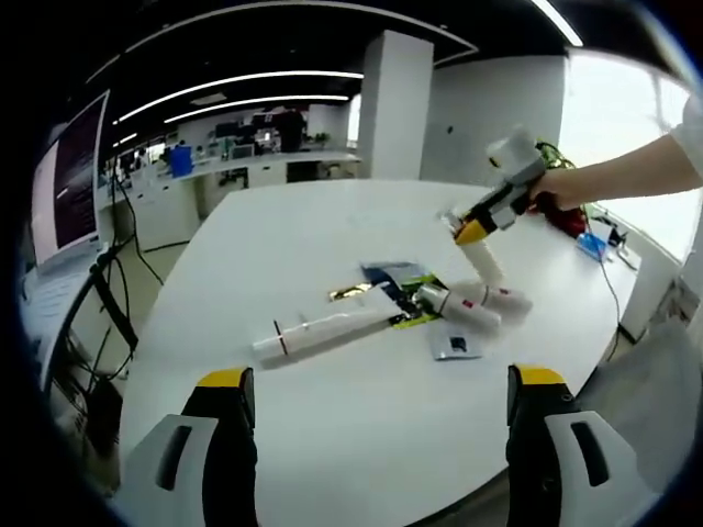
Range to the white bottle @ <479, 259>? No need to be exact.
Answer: 34 centimeters.
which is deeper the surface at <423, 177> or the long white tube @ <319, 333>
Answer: The surface at <423, 177>.
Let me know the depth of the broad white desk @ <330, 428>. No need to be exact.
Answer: 17 centimeters.
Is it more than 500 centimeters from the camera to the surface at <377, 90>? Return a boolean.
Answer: False
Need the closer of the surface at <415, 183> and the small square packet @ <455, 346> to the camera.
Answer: The small square packet @ <455, 346>.
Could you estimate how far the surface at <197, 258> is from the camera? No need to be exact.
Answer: 39 centimeters.
